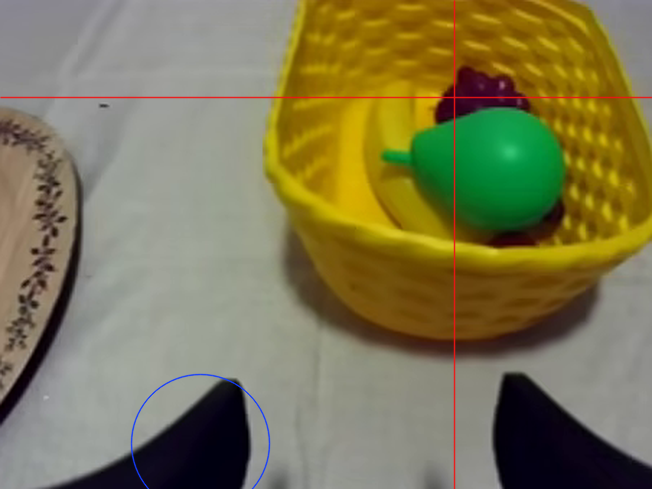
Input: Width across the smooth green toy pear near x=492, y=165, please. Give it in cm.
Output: 7.5
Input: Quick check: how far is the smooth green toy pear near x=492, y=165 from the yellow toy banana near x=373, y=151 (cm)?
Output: 9.5
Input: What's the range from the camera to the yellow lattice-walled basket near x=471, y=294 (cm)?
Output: 23.0
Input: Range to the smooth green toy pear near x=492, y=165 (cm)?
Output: 26.5
